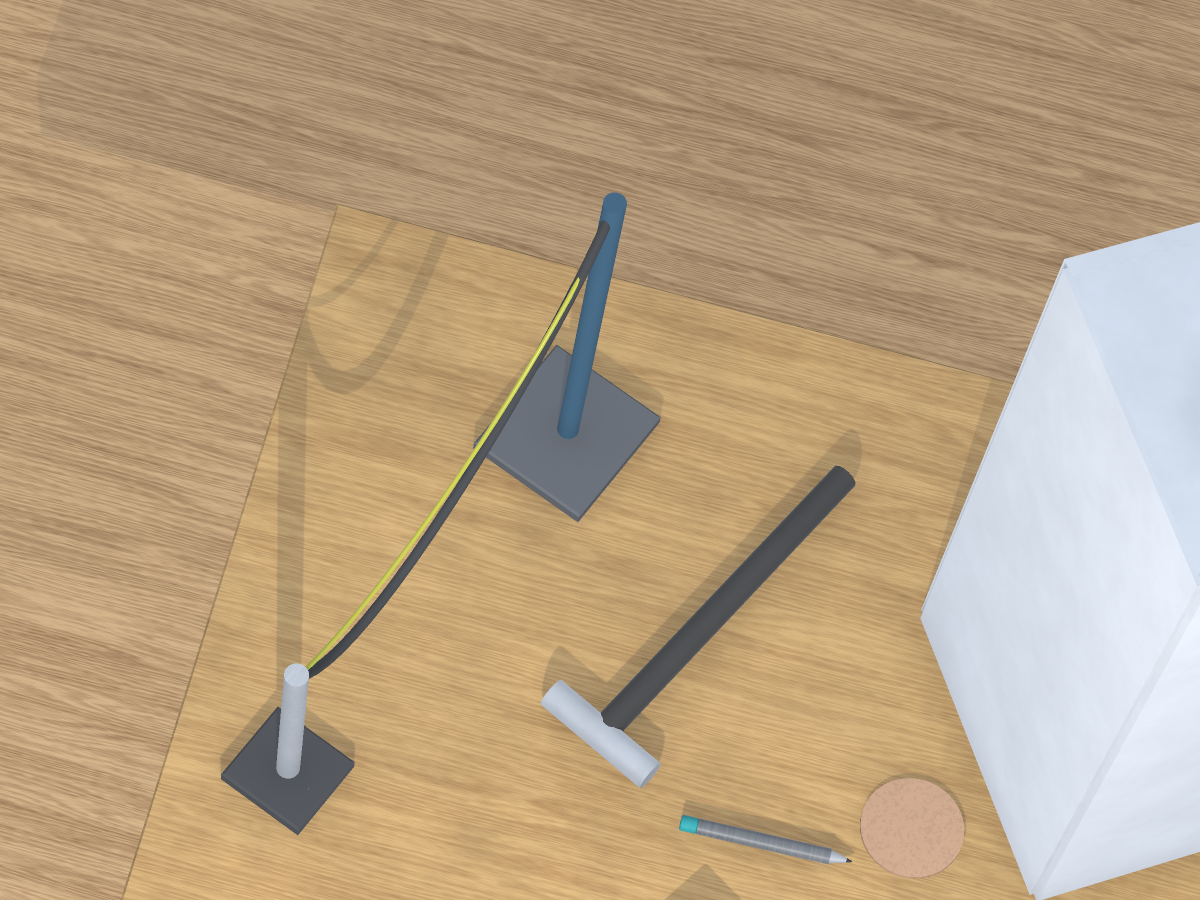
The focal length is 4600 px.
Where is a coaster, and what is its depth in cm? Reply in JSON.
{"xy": [912, 828], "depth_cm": 384.6}
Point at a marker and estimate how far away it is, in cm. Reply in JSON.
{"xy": [760, 840], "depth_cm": 381.9}
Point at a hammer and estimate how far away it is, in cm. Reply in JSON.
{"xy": [690, 639], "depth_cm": 387.5}
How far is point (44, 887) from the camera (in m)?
4.66
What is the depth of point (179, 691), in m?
4.76
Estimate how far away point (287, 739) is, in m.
3.72
